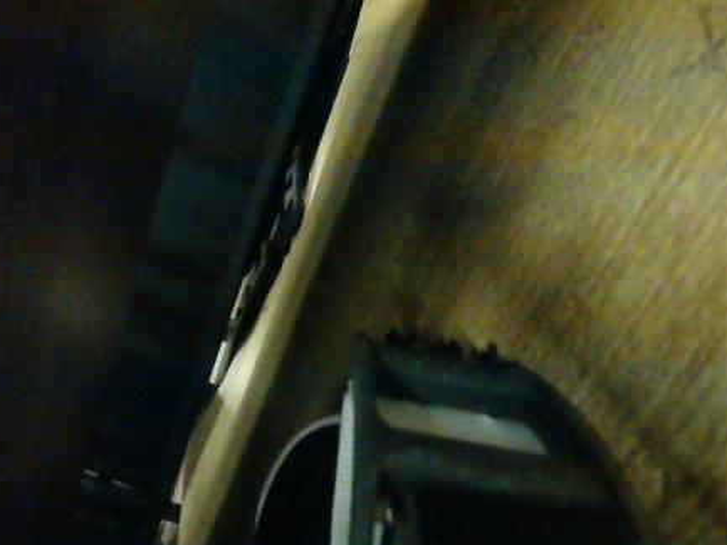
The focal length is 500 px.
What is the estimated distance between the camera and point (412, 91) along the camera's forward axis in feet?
0.724

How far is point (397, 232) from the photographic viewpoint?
0.182m

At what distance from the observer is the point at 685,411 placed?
64mm

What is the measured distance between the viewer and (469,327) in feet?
0.381

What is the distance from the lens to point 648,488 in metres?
0.066

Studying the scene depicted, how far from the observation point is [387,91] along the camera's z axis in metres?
0.265
